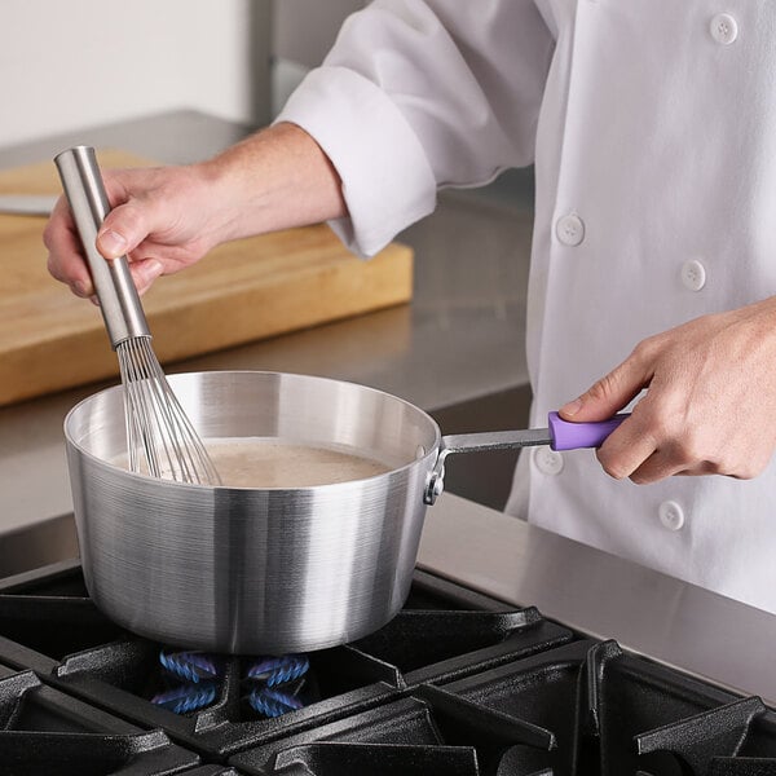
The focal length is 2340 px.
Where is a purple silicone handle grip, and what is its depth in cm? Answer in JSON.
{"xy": [581, 432], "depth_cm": 131.1}
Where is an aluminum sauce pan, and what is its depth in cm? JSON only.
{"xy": [248, 529], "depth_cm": 120.8}
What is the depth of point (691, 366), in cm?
132.2
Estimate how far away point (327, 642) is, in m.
1.261
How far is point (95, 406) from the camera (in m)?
1.316
